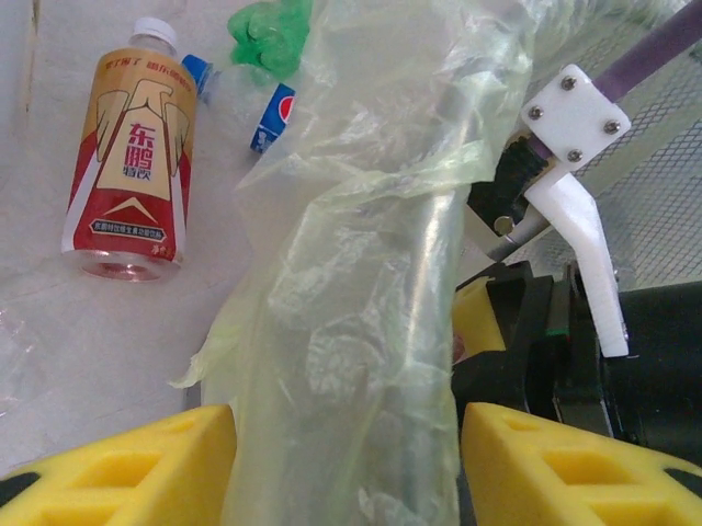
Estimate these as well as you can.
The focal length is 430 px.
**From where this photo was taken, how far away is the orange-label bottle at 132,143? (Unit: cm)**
The camera is separated from the orange-label bottle at 132,143 by 25.4 cm.

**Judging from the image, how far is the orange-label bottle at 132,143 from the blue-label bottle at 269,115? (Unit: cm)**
Straight-line distance, the orange-label bottle at 132,143 to the blue-label bottle at 269,115: 10.6 cm.

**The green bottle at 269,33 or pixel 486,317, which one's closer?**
Of pixel 486,317 and the green bottle at 269,33, the lower depth value goes to pixel 486,317.

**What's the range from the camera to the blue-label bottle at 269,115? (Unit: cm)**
The estimated depth of the blue-label bottle at 269,115 from the camera is 32.4 cm.

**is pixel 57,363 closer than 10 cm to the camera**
no

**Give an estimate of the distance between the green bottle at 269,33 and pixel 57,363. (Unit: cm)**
As the crow flies, the green bottle at 269,33 to pixel 57,363 is 28.6 cm.

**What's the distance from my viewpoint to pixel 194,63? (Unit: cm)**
From the viewpoint of this photo, pixel 194,63 is 32.4 cm away.

